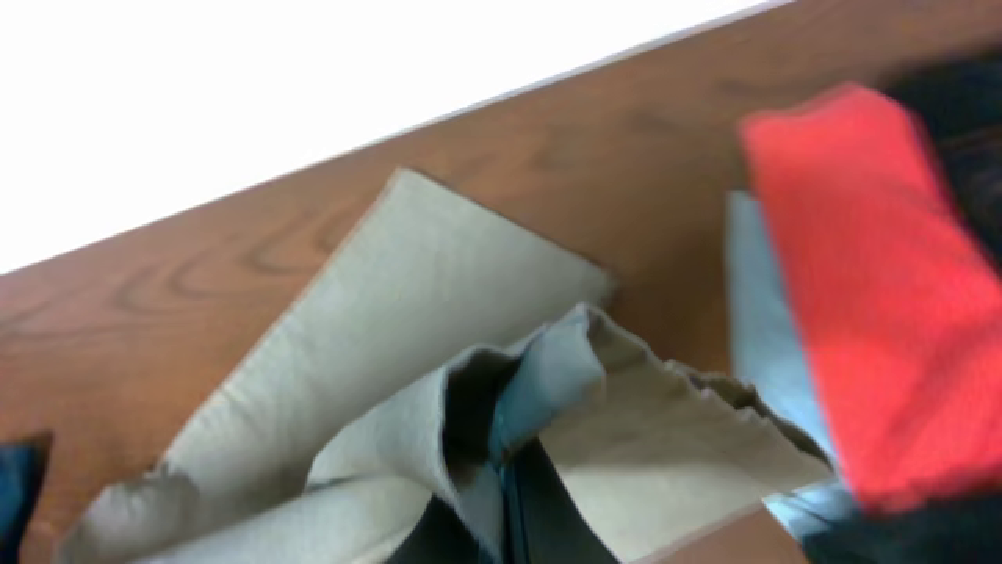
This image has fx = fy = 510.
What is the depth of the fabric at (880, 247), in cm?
31.9
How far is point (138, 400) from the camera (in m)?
0.53
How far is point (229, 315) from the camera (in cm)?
52.8
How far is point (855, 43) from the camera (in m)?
0.40
